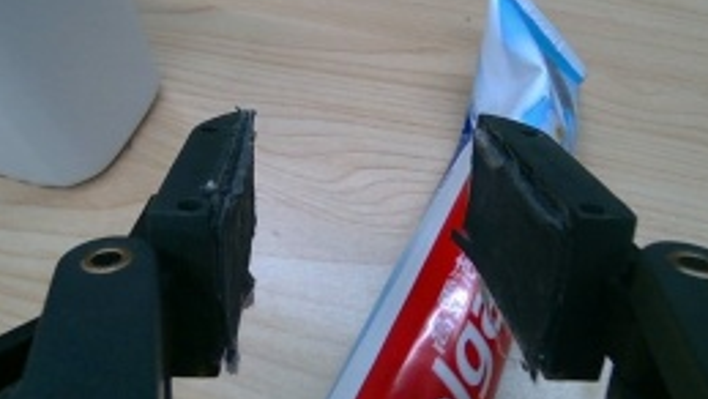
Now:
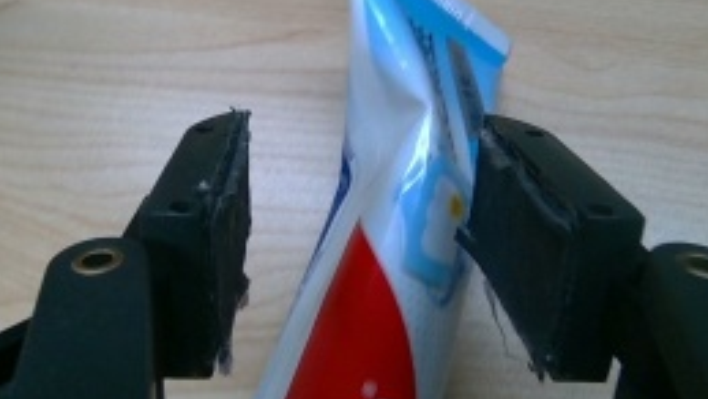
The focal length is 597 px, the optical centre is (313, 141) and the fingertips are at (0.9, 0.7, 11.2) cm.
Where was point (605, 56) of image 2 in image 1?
[656, 86]
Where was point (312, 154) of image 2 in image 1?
[437, 125]
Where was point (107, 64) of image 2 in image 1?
[281, 53]
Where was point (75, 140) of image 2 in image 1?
[254, 98]
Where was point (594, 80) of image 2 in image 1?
[647, 100]
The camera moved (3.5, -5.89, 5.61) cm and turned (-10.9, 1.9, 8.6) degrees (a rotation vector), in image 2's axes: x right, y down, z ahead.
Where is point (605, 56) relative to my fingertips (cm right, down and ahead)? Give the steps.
In image 1: (656, 86)
Lens distortion: small
With the camera's turn undone = (656, 86) rotated by (10.9, -1.9, -8.6) degrees = (624, -81)
Shift in y = -81 - 56 = -137 px
Pixels from centre = -81 - 141 = -222 px
Depth = (focal length * move down - pixels from centre * move ahead) / shift = (597 * (-5.89) - (-222) * 5.61) / (-137) = (-3516.33 - (-1245.42)) / (-137) = -2270.91 / (-137) = 16.6 cm
Right of the camera = (x - centre x) * depth / focal length = (605 - 313) * 16.6 / 597 = 8.1 cm
Down from the camera = (y - centre y) * depth / focal length = (56 - 141) * 16.6 / 597 = -2.4 cm
Offset = (right, down, depth) - fingertips = (8.1, -2.4, 16.6) - (0.9, 0.7, 11.2) = (7.2, -3.1, 5.4) cm
Would the fingertips close on that exact spot? no
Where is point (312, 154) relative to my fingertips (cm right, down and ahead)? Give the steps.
In image 1: (437, 125)
Lens distortion: small
With the camera's turn undone = (437, 125) rotated by (10.9, -1.9, -8.6) degrees = (407, -7)
Shift in y = -7 - 154 = -161 px
Pixels from centre = -7 - 141 = -148 px
Depth = (focal length * move down - pixels from centre * move ahead) / shift = (597 * (-5.89) - (-148) * 5.61) / (-161) = (-3516.33 - (-830.28)) / (-161) = -2686.05 / (-161) = 16.7 cm
Right of the camera = (x - centre x) * depth / focal length = (312 - 313) * 16.7 / 597 = 0.0 cm
Down from the camera = (y - centre y) * depth / focal length = (154 - 141) * 16.7 / 597 = 0.4 cm
Offset = (right, down, depth) - fingertips = (0.0, 0.4, 16.7) - (0.9, 0.7, 11.2) = (-0.9, -0.3, 5.5) cm
Would the fingertips close on that exact spot? no
